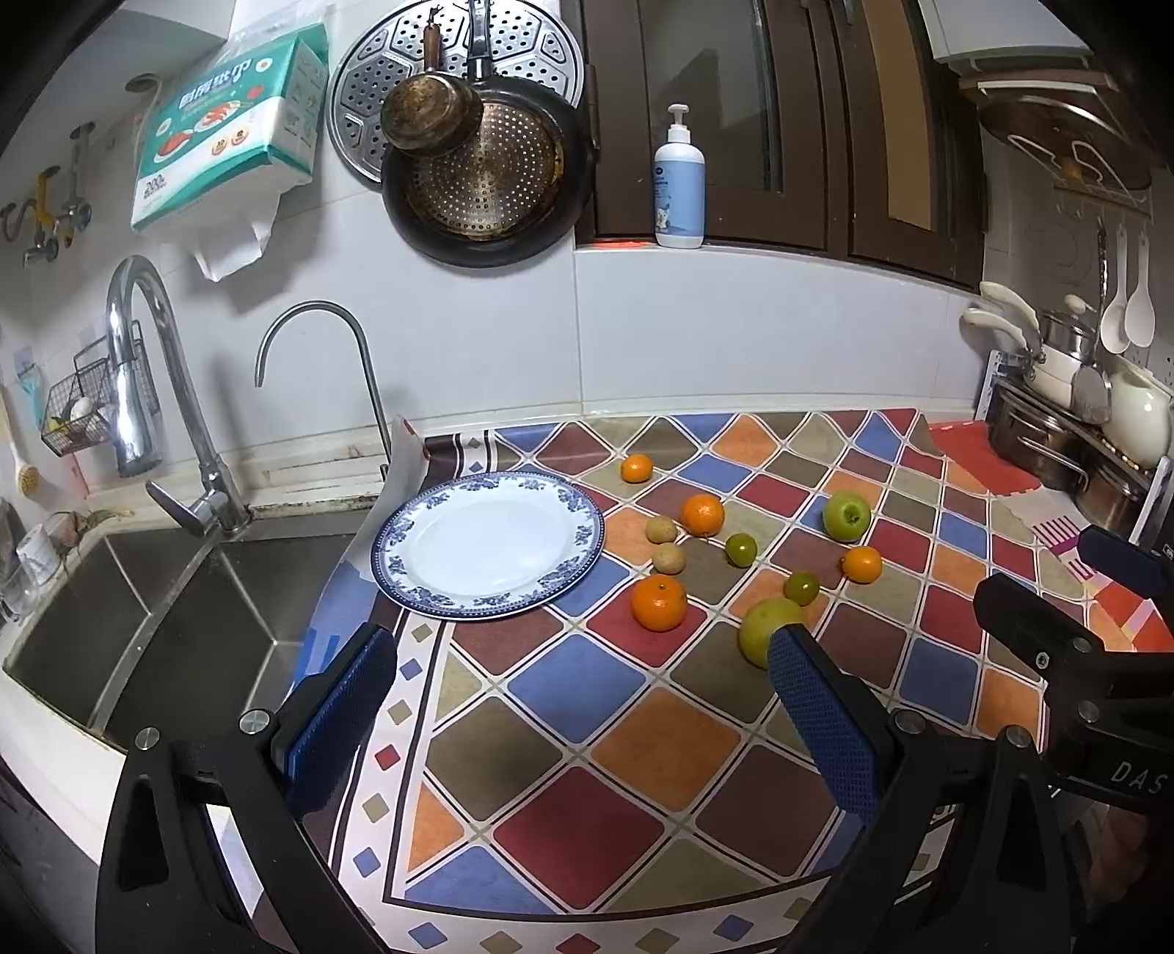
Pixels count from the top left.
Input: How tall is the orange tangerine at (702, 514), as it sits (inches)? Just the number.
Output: 1.4
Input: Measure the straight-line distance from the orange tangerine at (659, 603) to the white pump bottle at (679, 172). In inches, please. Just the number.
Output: 18.0
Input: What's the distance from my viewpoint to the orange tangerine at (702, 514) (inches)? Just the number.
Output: 15.4
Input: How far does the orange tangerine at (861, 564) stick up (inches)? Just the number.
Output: 1.1
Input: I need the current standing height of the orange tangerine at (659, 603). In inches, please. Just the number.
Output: 1.3
